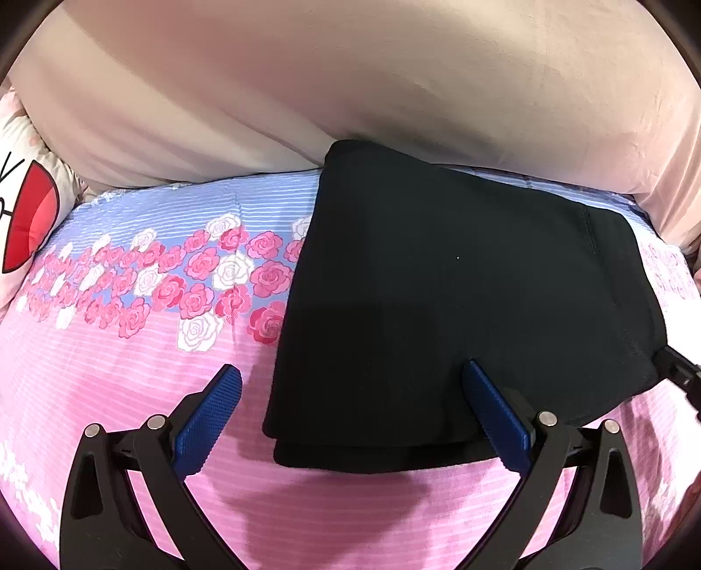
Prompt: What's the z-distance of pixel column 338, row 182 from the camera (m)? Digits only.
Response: 0.168

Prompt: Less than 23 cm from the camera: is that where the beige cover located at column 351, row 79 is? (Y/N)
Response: Y

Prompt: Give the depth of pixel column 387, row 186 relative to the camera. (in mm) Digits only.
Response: 162

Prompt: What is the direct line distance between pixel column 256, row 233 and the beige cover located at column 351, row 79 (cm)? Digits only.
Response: 14.8

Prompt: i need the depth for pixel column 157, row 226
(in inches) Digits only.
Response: 9.4

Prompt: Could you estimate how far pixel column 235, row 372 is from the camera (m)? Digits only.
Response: 0.106

